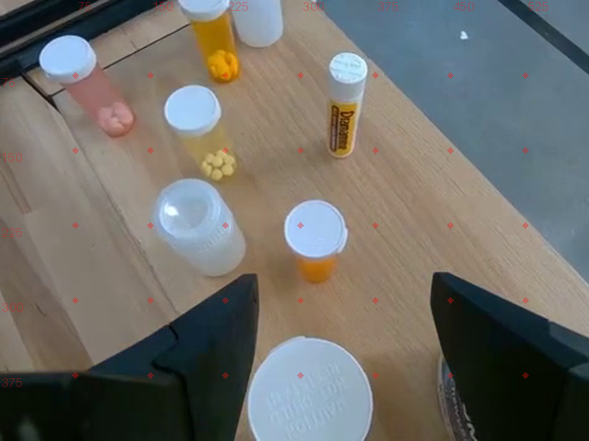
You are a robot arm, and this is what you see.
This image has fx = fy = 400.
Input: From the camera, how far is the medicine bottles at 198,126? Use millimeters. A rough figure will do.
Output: 191 millimeters
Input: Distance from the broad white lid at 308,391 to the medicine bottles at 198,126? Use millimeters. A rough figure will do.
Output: 127 millimeters
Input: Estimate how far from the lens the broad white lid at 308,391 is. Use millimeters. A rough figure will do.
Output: 143 millimeters
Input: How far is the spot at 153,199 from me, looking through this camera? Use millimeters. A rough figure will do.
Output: 246 millimeters
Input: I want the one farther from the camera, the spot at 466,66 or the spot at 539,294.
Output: the spot at 466,66
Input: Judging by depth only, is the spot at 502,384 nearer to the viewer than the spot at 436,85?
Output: yep
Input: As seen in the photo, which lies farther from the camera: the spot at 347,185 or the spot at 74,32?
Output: the spot at 74,32
